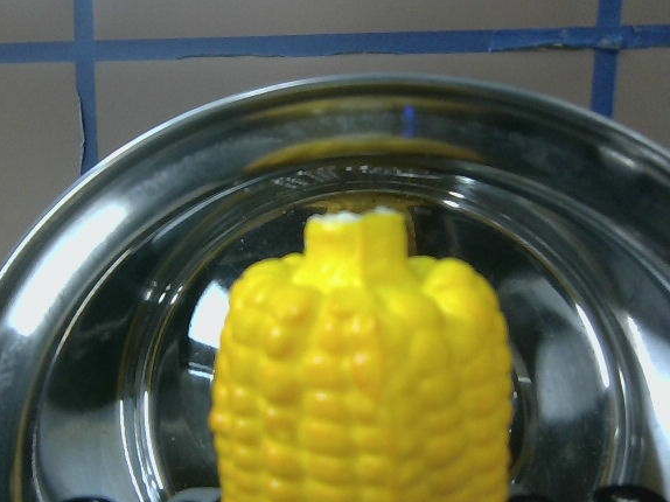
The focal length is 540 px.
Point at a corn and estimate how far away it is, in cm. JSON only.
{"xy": [362, 411], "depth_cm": 9.4}
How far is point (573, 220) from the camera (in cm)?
14.6
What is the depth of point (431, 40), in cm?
24.5
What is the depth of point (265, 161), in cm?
14.1
